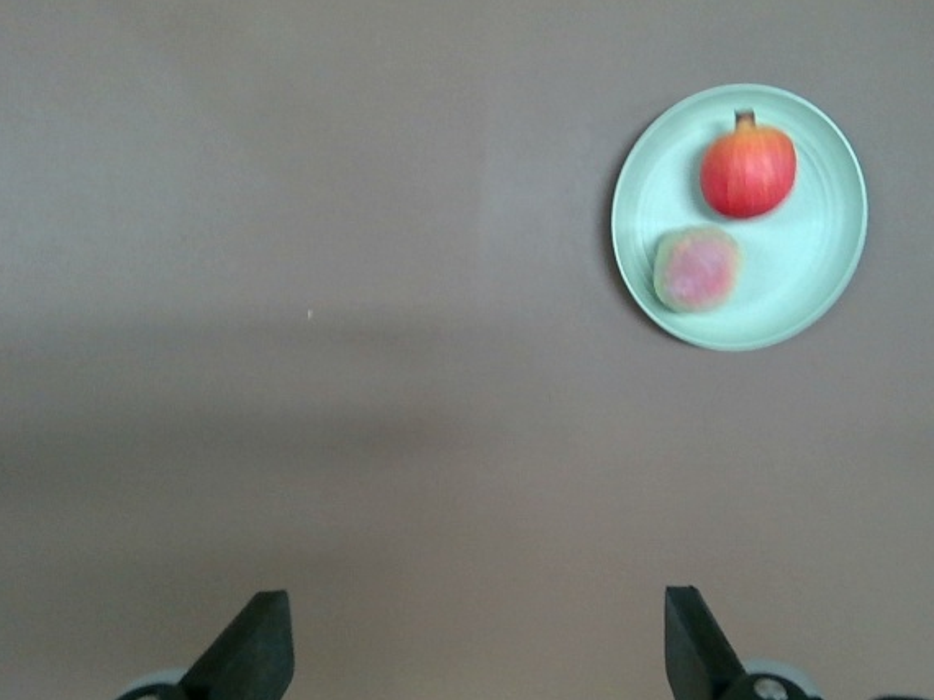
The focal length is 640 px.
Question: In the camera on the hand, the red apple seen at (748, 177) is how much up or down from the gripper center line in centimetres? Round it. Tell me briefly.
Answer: Nudge it 17 cm up.

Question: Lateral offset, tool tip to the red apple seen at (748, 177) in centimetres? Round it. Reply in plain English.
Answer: For the red apple seen at (748, 177): 20 cm to the right.

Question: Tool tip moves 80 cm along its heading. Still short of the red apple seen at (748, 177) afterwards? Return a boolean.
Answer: False

